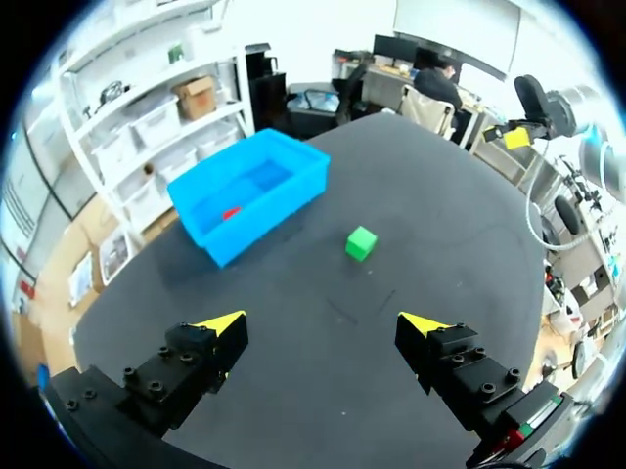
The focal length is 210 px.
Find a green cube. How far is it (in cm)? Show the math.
Position in the image: (362, 241)
Edges: (351, 256), (368, 230)
Span in the image = sqrt((368 - 351)^2 + (256 - 230)^2) = 31 px
Real span ≈ 4.3 cm
Depth = focal length * real span / span in the image = 210 * 4.3 / 31 = 29.1 cm
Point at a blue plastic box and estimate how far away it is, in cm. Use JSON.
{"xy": [270, 173], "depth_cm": 38.3}
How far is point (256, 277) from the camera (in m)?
0.26
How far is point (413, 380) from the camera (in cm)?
19.0
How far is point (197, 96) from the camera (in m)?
0.83
